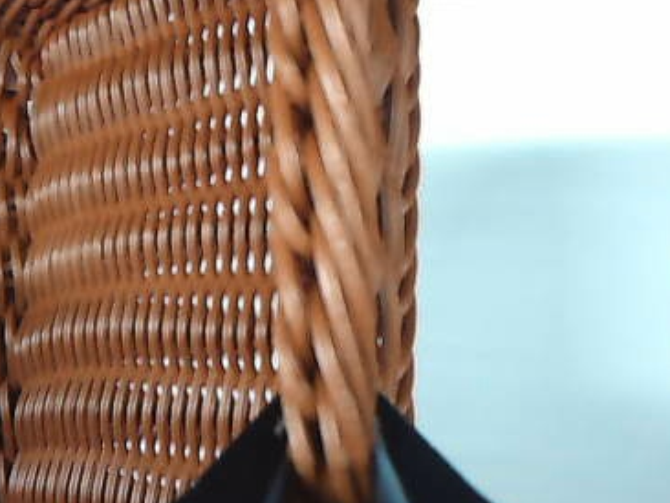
| closer: the spot at pixel <376, 293> or the spot at pixel <143, 8> | the spot at pixel <376, 293> |
| Euclidean distance the spot at pixel <559, 394> to the spot at pixel <143, 8> | 24 centimeters |
| the spot at pixel <63, 266> depth value | 25 centimeters |
| the spot at pixel <615, 209> depth (from camera) | 41 centimeters |
| the spot at pixel <511, 227> camera depth | 43 centimeters |
| the spot at pixel <495, 321> camera range | 40 centimeters |
| camera depth of the spot at pixel <559, 394> | 37 centimeters |
